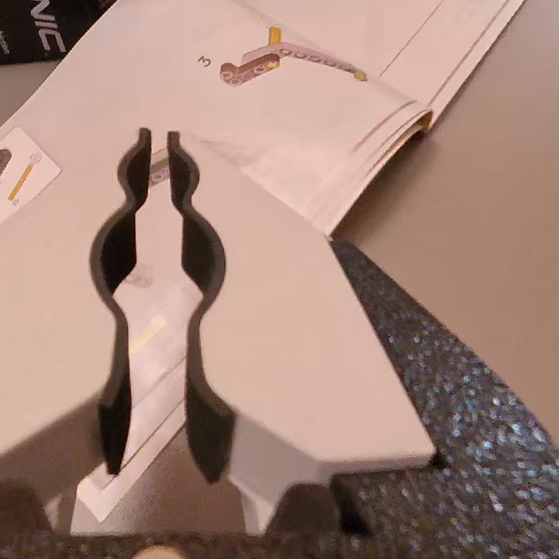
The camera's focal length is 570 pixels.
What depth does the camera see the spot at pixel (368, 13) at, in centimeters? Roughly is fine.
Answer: 26 centimeters
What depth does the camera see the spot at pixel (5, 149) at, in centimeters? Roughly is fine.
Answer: 21 centimeters
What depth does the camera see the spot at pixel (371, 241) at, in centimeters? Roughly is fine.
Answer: 22 centimeters
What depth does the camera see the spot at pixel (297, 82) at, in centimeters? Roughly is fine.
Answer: 20 centimeters
